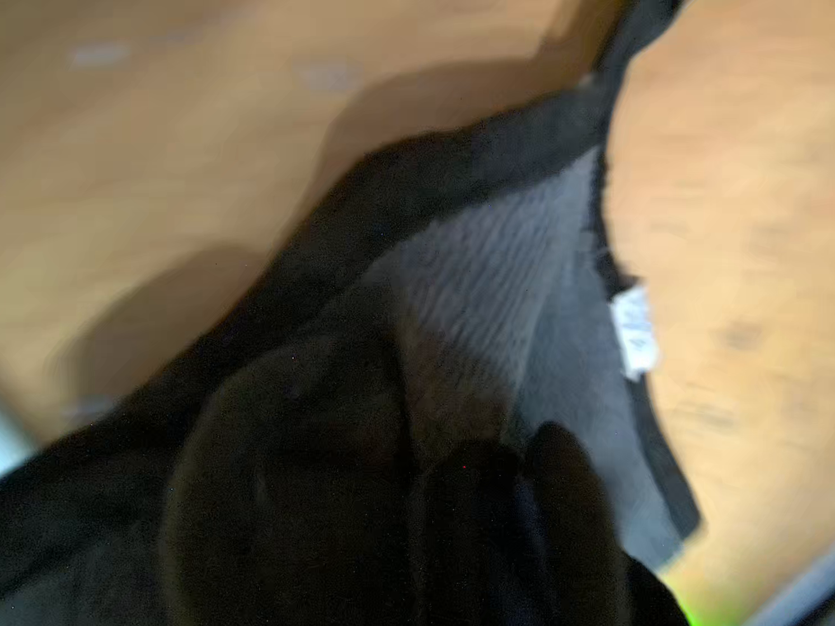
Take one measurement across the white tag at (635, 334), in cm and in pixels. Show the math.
Physical size ≈ 2.4 cm
Opposite edges: (625, 290), (644, 372)
Size in pixels = √((644 − 625)² + (372 − 290)²) = 84 px
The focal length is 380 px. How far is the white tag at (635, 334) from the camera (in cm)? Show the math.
Depth = focal length × physical size ÷ size in pixels = 380 × 2.4 ÷ 84 = 10.9 cm
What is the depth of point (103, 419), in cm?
7.2
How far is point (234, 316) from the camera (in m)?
0.074
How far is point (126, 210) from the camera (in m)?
0.067
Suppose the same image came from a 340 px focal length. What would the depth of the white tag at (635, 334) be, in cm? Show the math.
Depth = focal length × physical size ÷ size in pixels = 340 × 2.4 ÷ 84 = 9.7 cm
